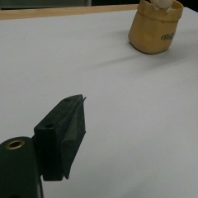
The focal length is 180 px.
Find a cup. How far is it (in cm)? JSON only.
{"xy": [154, 28], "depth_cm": 28.8}
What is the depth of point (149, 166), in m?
0.17
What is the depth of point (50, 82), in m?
0.22
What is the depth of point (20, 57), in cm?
24.8
